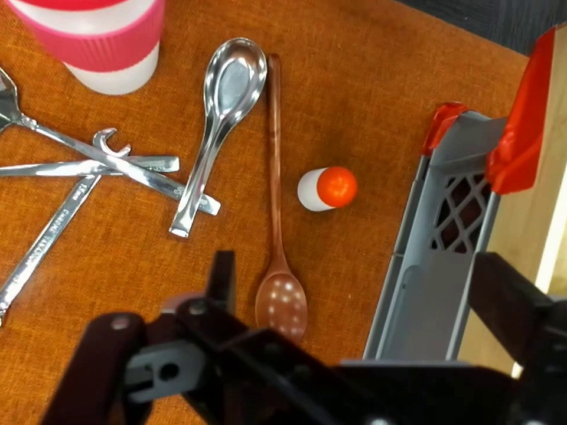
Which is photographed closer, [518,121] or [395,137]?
[518,121]

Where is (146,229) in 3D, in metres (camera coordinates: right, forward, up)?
(-0.106, 0.333, -0.013)

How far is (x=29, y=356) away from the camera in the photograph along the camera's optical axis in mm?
311

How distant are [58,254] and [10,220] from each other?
4.1 cm

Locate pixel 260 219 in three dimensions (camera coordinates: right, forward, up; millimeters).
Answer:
(-19, 353, -6)

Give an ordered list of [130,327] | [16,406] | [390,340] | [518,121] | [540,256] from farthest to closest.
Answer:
[390,340] > [16,406] > [518,121] > [540,256] > [130,327]

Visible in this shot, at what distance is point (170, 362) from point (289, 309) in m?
0.230

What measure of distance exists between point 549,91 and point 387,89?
5.60 inches

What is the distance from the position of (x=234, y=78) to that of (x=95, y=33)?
13.8cm

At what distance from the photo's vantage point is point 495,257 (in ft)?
0.492

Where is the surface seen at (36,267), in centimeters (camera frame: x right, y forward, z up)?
(-17.9, 31.2, -4.0)

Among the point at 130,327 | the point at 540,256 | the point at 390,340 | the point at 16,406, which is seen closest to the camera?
the point at 130,327

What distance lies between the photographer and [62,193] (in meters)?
0.320

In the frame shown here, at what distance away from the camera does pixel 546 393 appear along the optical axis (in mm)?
78

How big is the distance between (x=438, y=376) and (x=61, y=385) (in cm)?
7.8

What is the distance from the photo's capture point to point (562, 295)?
0.880 feet

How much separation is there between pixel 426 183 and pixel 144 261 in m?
0.236

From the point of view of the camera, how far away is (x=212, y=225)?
345mm

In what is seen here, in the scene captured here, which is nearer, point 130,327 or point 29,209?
point 130,327

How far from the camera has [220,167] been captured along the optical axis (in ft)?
1.141

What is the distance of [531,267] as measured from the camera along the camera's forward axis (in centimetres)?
23.0

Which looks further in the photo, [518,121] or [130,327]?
[518,121]

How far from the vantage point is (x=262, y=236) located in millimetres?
353
